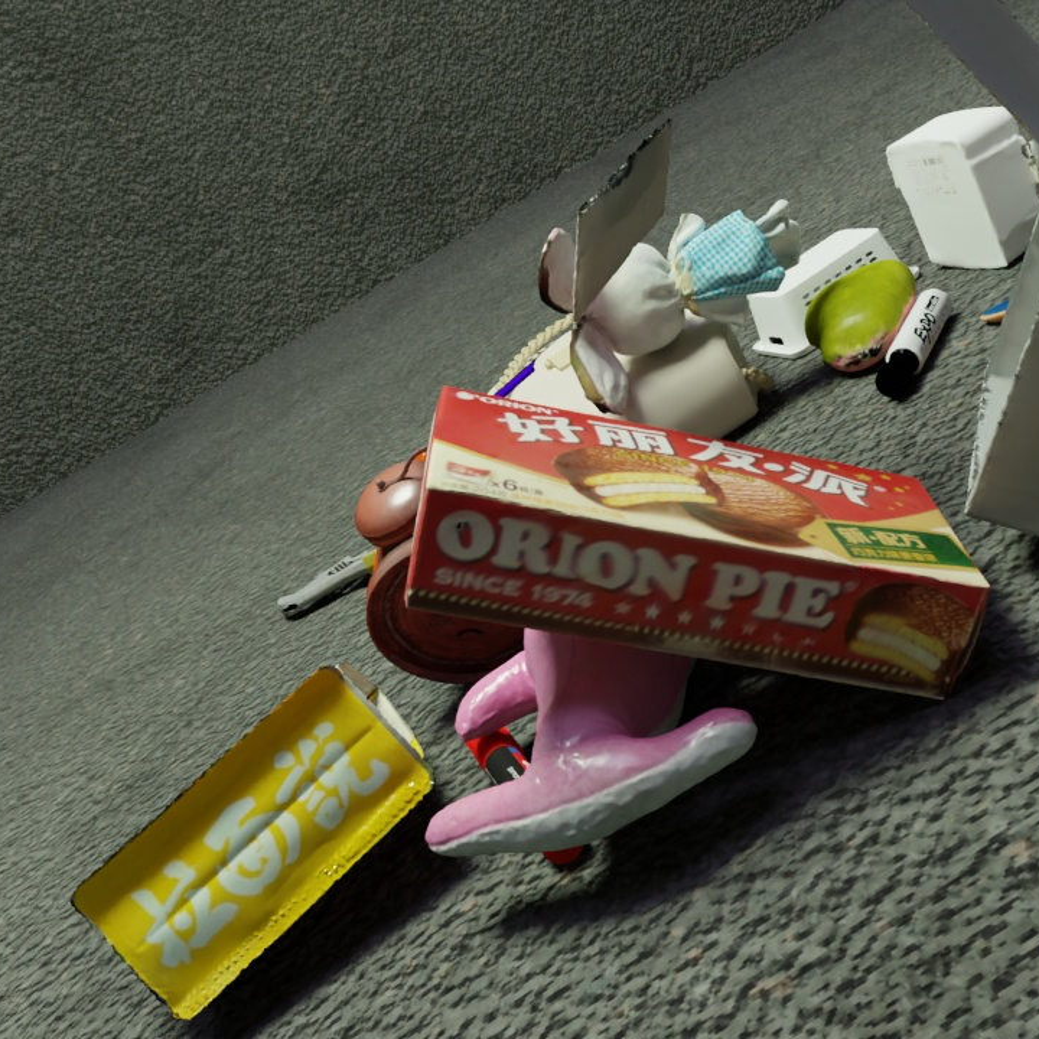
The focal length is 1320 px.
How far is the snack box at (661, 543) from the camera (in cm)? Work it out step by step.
Edges: (421, 495), (989, 599)
Real span across the line of sight ≈ 25.4 cm
Apparent span = √((989 - 421)² + (599 - 495)²) = 577 px
Distance = focal length × real span / apparent span = 1320 × 25.4 / 577 = 58.1 cm
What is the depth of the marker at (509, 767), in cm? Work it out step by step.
Edges: (483, 736), (575, 865)
Real span across the line of sight ≈ 7.9 cm
Apparent span = √((575 - 483)² + (865 - 736)²) = 158 px
Distance = focal length × real span / apparent span = 1320 × 7.9 / 158 = 66.0 cm
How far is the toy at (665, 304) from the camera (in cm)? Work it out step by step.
Edges: (543, 261), (797, 261)
Real span across the line of sight ≈ 17.9 cm
Apparent span = 797 - 543 = 254 px
Distance = focal length × real span / apparent span = 1320 × 17.9 / 254 = 93.0 cm
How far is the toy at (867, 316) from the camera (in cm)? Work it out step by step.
Edges: (896, 259), (836, 370)
Real span across the line of sight ≈ 9.1 cm
Apparent span = √((896 - 836)² + (370 - 259)²) = 126 px
Distance = focal length × real span / apparent span = 1320 × 9.1 / 126 = 95.3 cm
